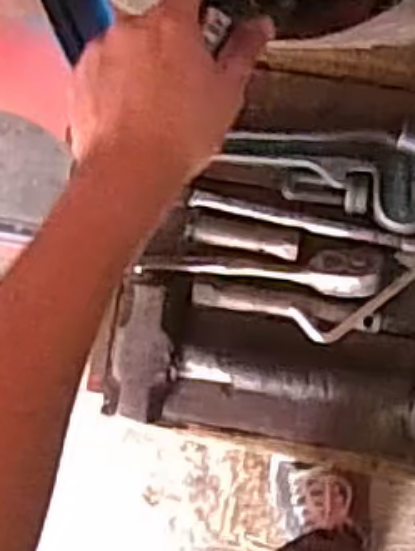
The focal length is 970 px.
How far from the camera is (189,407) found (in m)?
0.770

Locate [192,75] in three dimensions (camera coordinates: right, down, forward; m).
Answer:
(-0.007, -0.104, 0.507)

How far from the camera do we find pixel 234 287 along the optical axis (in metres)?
0.758

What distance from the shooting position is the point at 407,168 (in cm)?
71.7

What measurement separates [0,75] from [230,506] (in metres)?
0.716

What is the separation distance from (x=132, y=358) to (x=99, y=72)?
283 mm

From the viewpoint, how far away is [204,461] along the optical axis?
1425 mm

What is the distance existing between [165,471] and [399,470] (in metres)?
0.786

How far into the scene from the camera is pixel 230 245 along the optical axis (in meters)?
0.758

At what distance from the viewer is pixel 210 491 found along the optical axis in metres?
1.430

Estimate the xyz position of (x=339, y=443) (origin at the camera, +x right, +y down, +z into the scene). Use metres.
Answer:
(0.104, 0.132, 0.758)

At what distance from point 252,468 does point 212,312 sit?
710 millimetres

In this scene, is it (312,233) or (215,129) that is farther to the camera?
(312,233)

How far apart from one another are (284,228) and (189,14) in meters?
0.264

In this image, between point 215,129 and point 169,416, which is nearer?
point 215,129

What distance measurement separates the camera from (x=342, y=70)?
767 mm

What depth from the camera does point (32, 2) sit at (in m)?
0.703

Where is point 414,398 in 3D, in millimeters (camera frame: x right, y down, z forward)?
(160, 95, 745)

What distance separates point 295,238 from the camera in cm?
74.9

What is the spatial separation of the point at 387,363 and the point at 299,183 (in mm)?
155
